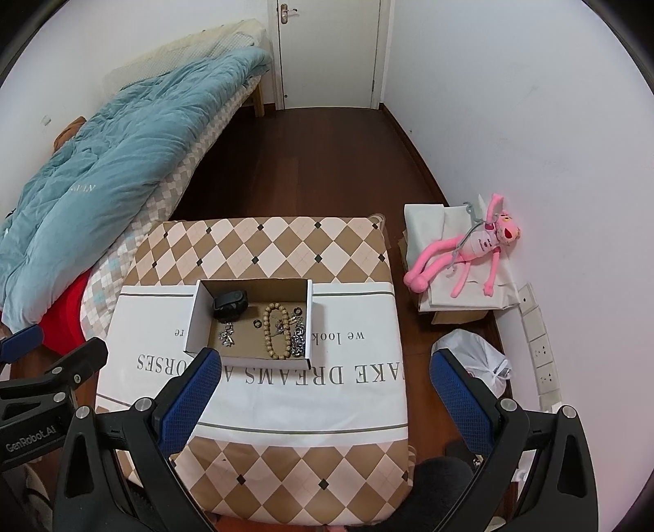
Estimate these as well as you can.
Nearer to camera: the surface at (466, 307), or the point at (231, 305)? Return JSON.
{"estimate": "point at (231, 305)"}
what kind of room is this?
a bedroom
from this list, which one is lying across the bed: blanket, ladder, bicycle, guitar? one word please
blanket
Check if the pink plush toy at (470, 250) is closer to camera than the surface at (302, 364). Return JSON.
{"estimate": false}
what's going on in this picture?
a robot gripper with blue pads is facing a cloth-covered table with an open box of jewelry on it, in a room with a bed and a pink plush toy off to the side.
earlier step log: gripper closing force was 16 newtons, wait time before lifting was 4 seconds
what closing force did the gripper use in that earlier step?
the gripper used a closing force of 16 newtons.
